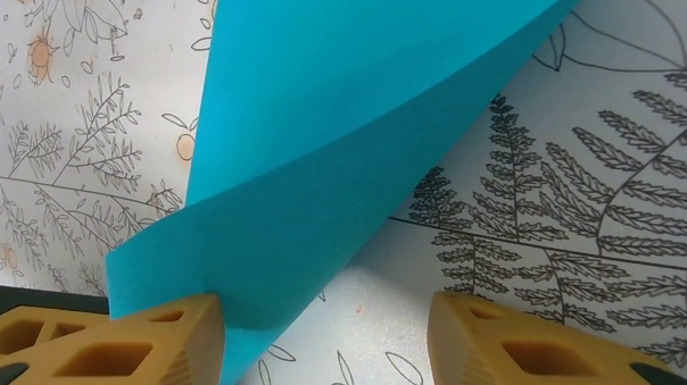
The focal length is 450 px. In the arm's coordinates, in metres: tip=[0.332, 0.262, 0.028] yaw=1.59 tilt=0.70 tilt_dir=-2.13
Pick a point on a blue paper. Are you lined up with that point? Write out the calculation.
Blue paper: at (370, 32)
Where the gripper would land if lowered straight down: (360, 292)
Offset right in the picture: about 0.006 m
Offset up in the picture: about 0.059 m
Picture right, in the arm's axes = (cos(yaw), sin(yaw)) = (cos(1.59), sin(1.59)) = (-0.019, 1.000)
Picture up, in the arm's axes = (-sin(yaw), cos(yaw)) = (-1.000, -0.019)
Move = offset right * picture right + offset up * picture up = 0.006 * (-0.019, 1.000) + 0.059 * (-1.000, -0.019) = (-0.059, 0.005) m
Goal = tip + move = (0.332, 0.262) + (-0.059, 0.005) = (0.273, 0.267) m
Length of the move = sqrt((-0.059)^2 + 0.005^2) = 0.059 m
Lined up (within 0.02 m)? 0.059 >= 0.02, so no
